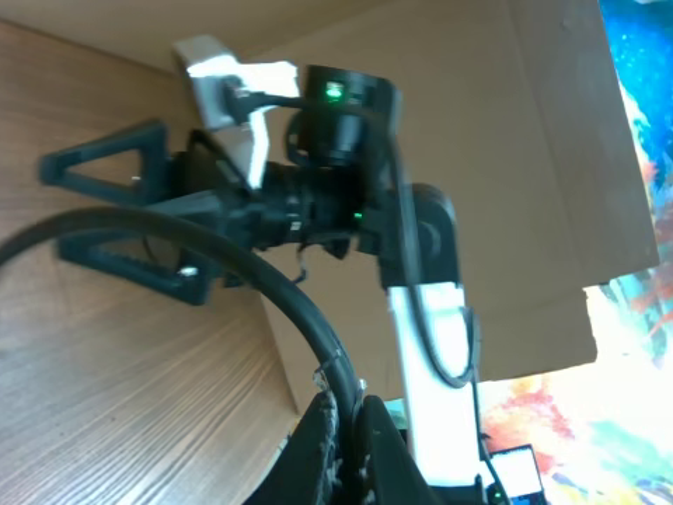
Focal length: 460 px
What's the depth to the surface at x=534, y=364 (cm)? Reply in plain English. The distance from the camera to the surface at x=534, y=364 is 89.7cm.
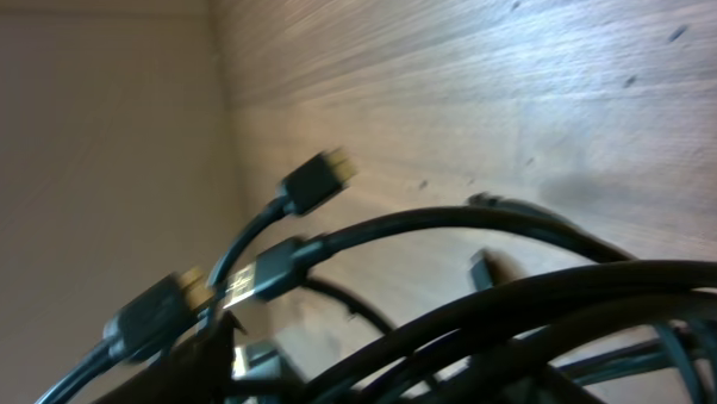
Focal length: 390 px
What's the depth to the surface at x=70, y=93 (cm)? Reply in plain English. The distance from the camera to the surface at x=70, y=93 is 60.1cm.
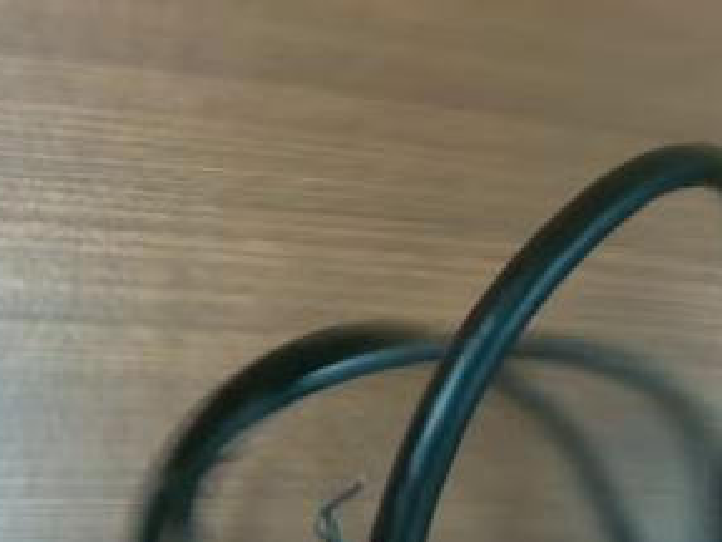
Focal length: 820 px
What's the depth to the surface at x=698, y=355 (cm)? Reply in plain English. The distance from the camera to the surface at x=698, y=355 is 24.3cm.
